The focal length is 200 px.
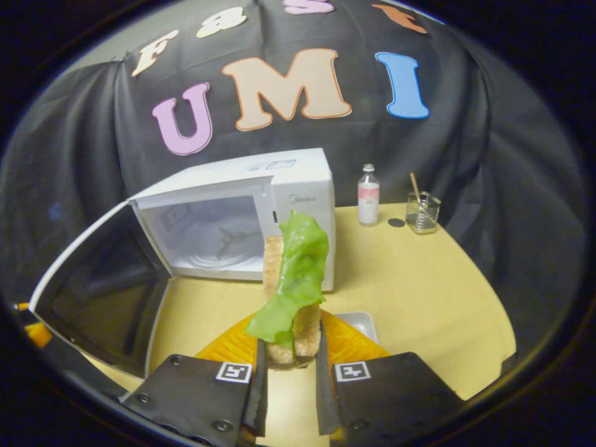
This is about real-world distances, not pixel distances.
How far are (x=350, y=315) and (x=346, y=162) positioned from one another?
534 mm

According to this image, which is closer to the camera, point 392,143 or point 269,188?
point 269,188

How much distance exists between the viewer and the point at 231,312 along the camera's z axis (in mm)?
345

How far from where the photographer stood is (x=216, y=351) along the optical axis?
2.96 inches

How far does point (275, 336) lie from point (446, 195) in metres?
0.88

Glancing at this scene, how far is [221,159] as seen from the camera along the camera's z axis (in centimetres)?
63.5

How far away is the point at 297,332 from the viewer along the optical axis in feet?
0.32

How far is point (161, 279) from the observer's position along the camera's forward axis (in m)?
0.39

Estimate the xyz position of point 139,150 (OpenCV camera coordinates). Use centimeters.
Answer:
(-65.5, -35.5, 58.4)

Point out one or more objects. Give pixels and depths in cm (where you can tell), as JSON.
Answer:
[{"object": "glass turntable", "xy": [221, 239]}, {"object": "green lettuce leaf", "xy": [292, 280], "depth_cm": 10.8}, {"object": "white box-shaped microwave oven", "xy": [264, 211], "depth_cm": 31.8}, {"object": "pink label", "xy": [368, 195], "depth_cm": 53.7}, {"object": "small dark disc", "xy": [396, 222], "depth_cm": 58.7}, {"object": "clear wire-mesh holder", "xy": [423, 211]}]

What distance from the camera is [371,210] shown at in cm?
55.9

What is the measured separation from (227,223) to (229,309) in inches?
10.33

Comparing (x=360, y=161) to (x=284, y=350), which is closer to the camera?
(x=284, y=350)

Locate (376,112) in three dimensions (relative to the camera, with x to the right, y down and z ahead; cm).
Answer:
(26.1, -41.2, 52.3)

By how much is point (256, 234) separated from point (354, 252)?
0.824 ft

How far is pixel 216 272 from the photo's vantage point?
411 millimetres

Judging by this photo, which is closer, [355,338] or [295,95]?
[355,338]

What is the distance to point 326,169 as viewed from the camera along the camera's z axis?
0.943 ft
